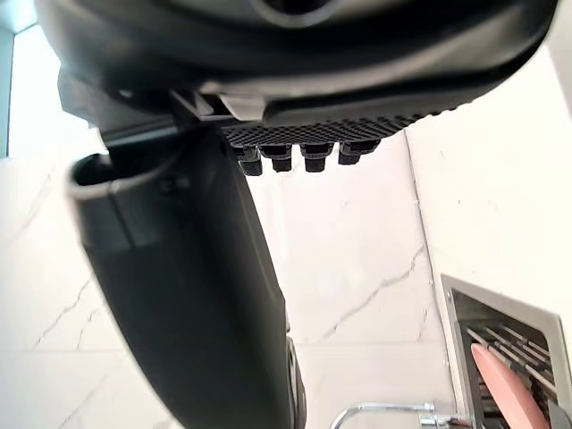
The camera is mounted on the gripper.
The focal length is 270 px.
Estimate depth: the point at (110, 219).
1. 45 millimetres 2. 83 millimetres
1.
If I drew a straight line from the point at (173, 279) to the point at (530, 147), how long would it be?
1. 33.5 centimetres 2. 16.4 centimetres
1.
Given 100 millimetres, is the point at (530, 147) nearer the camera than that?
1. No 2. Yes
1.
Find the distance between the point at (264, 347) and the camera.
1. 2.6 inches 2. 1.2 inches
1.
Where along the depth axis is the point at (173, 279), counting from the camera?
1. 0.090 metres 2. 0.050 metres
2.
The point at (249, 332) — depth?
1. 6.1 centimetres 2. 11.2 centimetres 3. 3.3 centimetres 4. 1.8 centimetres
1.
